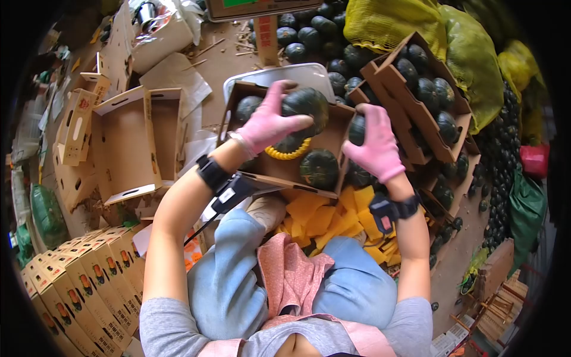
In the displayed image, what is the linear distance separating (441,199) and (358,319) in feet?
1.674

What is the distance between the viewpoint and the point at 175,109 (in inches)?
18.11

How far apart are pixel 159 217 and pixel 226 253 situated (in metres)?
0.128

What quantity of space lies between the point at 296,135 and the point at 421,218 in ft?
0.934

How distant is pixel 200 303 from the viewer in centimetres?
18.3

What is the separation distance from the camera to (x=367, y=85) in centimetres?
40.8

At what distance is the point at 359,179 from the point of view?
539mm

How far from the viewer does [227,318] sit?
178 millimetres

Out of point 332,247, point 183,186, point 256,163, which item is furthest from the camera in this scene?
point 332,247

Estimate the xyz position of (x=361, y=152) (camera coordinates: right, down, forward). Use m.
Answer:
(0.131, -0.047, 0.279)

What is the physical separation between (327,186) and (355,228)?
0.237 meters

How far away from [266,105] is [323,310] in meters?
0.389

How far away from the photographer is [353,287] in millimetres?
269

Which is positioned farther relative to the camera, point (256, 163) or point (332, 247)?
point (332, 247)

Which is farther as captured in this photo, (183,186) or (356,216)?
(356,216)

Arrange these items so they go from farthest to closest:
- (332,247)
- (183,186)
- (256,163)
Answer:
(332,247) → (256,163) → (183,186)

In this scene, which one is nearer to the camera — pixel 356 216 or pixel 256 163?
pixel 256 163

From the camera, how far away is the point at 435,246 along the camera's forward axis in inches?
23.52

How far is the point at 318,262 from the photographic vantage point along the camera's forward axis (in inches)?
16.92

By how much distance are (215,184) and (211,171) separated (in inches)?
0.85

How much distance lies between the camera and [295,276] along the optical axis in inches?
16.28

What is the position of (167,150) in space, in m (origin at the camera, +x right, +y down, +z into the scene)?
(-0.359, -0.096, 0.487)

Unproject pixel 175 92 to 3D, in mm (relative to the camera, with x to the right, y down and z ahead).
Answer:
(-328, -273, 445)
